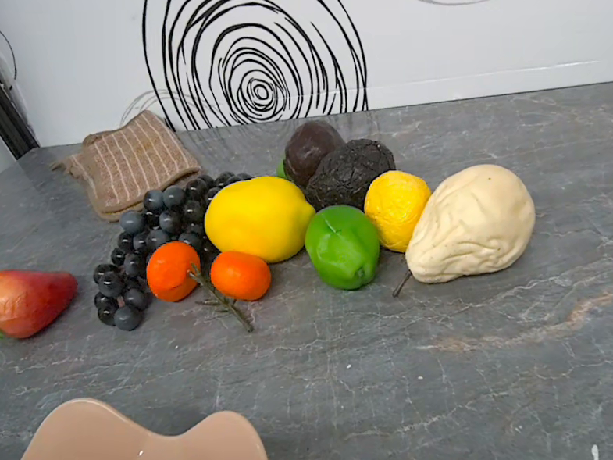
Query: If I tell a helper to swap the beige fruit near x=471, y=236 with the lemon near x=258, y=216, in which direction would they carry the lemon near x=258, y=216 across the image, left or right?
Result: Right.
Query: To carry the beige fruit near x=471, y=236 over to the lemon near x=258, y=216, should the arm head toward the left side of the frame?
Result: Yes.
